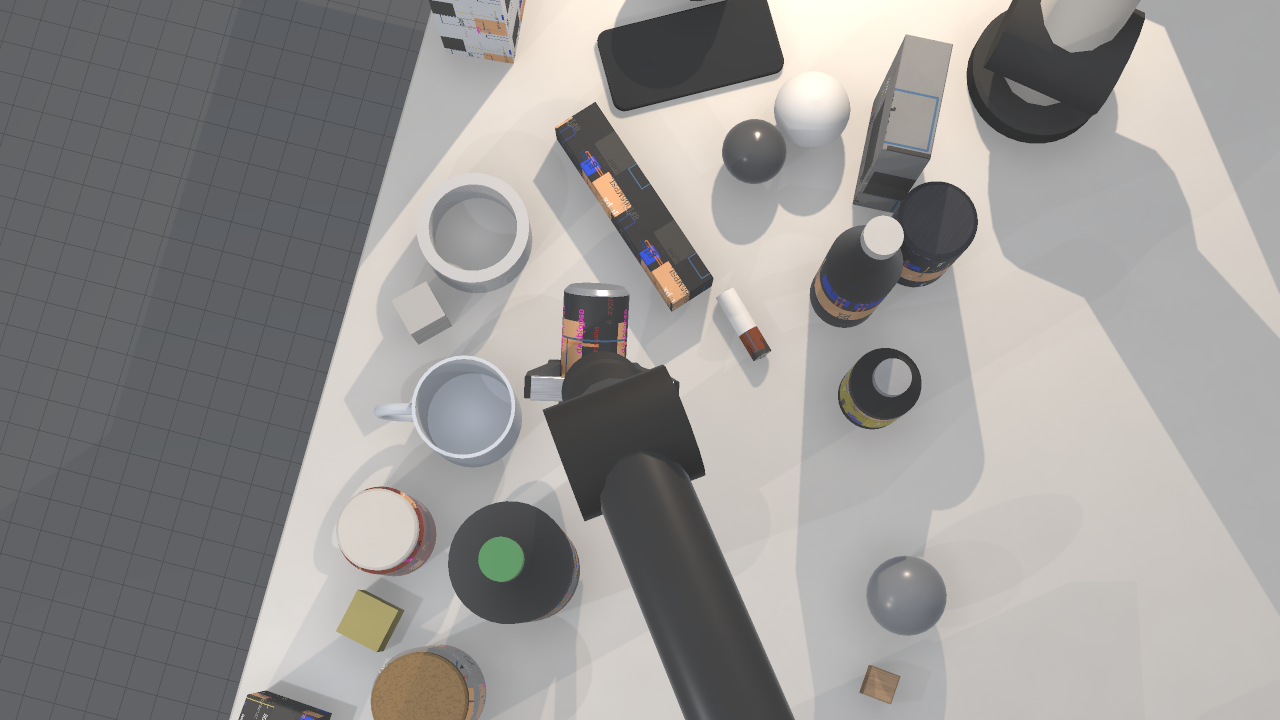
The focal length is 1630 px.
| measured depth of the block at x=879, y=684 (metres) | 1.37 |
| the can at x=934, y=230 camera range (metres) | 1.33 |
| point x=22, y=425 distance from viewpoint (metres) | 2.23 |
| range delta point x=75, y=580 minus the ball at x=754, y=151 (metres) | 0.80 |
